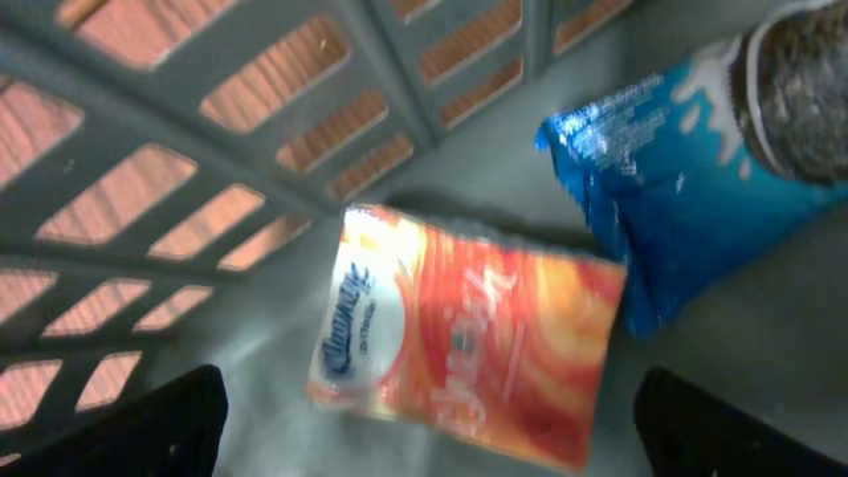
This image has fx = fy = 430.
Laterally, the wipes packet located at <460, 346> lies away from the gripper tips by 0.009 m right.
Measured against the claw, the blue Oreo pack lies right.
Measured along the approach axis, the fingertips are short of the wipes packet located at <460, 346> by 0.010 m.
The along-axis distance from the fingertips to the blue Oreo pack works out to 0.031 m.
